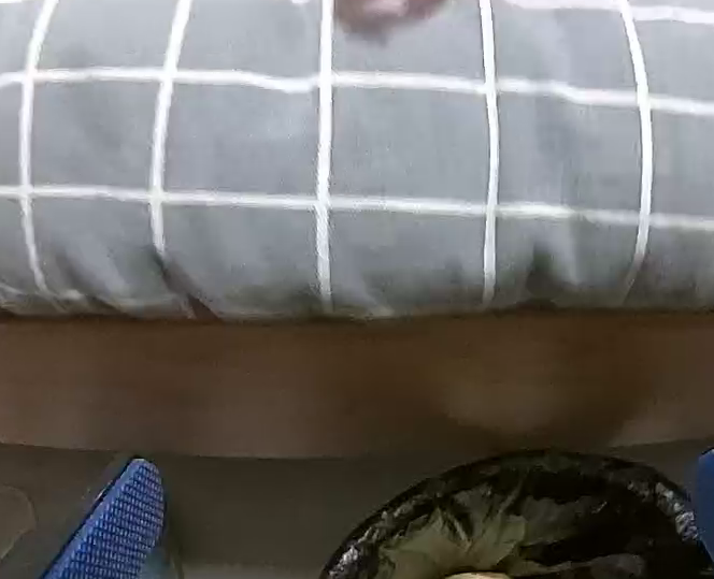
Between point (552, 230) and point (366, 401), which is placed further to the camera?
point (366, 401)

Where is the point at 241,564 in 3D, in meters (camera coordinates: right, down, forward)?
(-0.116, 0.264, 0.595)

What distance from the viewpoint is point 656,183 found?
0.185 meters

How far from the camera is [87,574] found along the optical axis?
0.087 metres

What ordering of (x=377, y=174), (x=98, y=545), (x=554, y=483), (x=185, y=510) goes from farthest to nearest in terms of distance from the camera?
(x=185, y=510)
(x=554, y=483)
(x=377, y=174)
(x=98, y=545)

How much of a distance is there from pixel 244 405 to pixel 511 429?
14.5 centimetres

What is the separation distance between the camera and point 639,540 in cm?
38.0

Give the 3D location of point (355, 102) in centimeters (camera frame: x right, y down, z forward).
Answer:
(-0.1, -5.4, 18.8)

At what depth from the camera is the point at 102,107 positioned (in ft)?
0.614

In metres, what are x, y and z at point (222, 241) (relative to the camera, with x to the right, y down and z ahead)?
(-0.040, -0.014, 0.191)

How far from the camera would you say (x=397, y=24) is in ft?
0.632

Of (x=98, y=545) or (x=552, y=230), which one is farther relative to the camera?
(x=552, y=230)

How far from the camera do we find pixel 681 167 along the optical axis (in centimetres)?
18.4

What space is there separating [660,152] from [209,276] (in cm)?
14.2

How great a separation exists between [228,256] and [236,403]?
0.143 metres

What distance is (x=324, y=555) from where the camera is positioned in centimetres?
60.0

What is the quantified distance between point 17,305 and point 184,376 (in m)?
0.095

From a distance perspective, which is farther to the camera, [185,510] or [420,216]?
[185,510]

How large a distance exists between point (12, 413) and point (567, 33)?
13.69 inches

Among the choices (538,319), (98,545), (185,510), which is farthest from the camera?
(185,510)

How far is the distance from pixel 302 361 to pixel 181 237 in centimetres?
10.1

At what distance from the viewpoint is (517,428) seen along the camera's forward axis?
0.348m

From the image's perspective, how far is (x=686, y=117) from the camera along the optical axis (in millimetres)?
183
